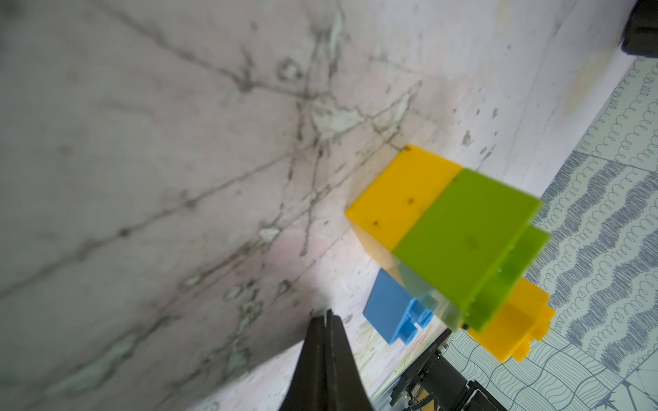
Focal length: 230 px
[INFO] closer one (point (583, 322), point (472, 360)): point (583, 322)
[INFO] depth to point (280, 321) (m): 0.08
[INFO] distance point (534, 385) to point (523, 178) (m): 0.61
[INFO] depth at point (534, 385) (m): 0.56
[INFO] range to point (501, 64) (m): 0.10
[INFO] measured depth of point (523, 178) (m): 0.25
